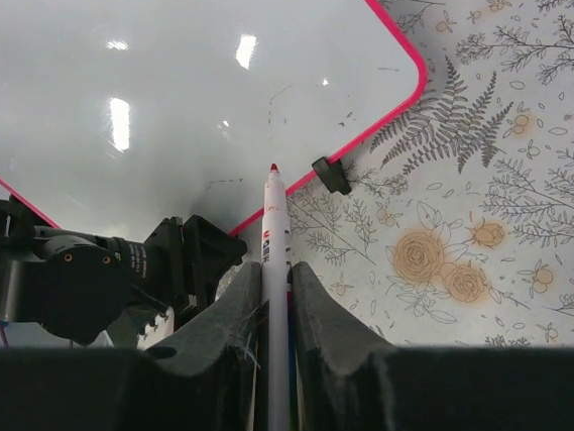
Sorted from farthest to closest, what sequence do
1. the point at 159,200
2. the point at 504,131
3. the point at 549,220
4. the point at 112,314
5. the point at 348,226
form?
the point at 159,200 > the point at 348,226 > the point at 504,131 > the point at 549,220 > the point at 112,314

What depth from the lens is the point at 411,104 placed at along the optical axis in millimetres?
334

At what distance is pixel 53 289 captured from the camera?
245 millimetres

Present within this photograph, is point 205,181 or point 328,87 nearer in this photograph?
point 328,87

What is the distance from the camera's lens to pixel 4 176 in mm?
478

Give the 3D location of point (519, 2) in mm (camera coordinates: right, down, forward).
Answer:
(170, -156, 320)

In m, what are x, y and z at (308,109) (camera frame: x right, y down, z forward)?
(0.017, -0.086, 0.354)

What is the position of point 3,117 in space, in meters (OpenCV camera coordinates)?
(-0.284, -0.098, 0.428)

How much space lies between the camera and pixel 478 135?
329mm

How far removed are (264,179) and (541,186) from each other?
220mm

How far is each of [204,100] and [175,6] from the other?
75 mm

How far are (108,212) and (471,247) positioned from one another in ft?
1.203

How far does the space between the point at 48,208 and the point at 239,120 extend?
270 millimetres

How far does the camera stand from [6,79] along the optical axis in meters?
0.400

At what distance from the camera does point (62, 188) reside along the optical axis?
469 mm

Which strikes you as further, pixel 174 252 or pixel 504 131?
pixel 174 252

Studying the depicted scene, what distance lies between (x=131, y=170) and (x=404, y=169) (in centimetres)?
26.2

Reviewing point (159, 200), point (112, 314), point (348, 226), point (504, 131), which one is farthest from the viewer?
point (159, 200)

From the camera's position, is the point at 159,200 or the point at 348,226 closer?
the point at 348,226

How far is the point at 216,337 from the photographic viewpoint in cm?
8.0

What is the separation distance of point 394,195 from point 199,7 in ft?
0.699

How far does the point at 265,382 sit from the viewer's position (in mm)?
104

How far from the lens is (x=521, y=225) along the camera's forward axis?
0.996ft
